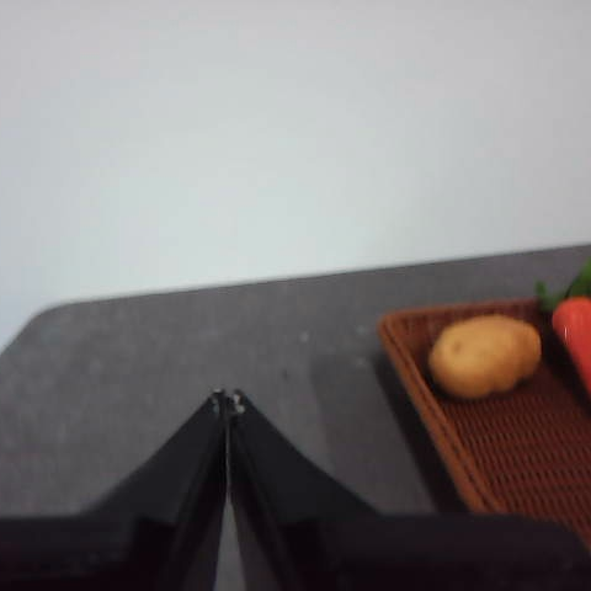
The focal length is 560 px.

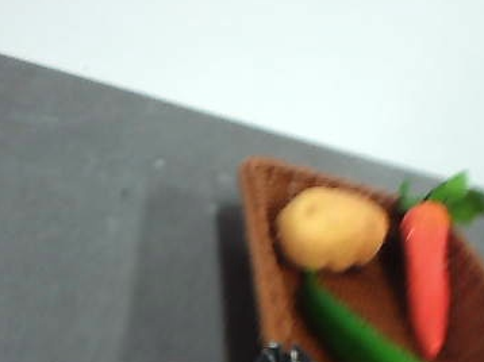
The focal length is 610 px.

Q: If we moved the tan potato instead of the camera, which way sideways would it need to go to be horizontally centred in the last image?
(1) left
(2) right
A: 1
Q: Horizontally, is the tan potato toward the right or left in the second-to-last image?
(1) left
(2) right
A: 2
